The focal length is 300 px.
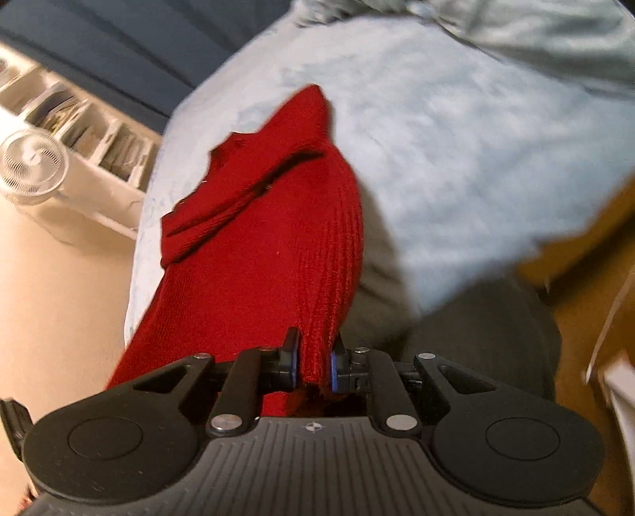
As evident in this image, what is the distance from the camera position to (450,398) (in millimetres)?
63

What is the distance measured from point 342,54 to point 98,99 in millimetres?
1409

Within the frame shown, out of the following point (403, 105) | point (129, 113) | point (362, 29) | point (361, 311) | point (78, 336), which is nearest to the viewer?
point (361, 311)

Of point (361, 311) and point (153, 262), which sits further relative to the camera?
point (153, 262)

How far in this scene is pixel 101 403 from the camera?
0.174ft

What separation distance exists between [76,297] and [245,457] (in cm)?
130.0

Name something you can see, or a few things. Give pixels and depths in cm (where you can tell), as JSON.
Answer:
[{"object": "white fan", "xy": [32, 163]}, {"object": "ribbed hem", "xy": [318, 318]}, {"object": "bed sheet", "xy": [457, 139], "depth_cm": 32.6}]

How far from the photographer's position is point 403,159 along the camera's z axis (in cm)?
36.5

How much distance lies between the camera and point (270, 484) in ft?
0.131

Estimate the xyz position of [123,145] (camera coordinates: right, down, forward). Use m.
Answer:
(-1.035, -0.650, 1.240)

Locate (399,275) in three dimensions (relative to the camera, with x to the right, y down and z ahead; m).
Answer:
(0.090, 0.010, 0.313)

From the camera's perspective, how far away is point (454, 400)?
6.2cm

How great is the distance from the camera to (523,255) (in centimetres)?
24.5

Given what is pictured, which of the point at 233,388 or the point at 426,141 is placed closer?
the point at 233,388

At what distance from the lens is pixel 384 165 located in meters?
0.380

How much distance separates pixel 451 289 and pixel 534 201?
0.137 metres

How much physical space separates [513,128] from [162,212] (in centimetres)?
88.7

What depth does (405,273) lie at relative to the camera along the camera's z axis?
31.0 cm
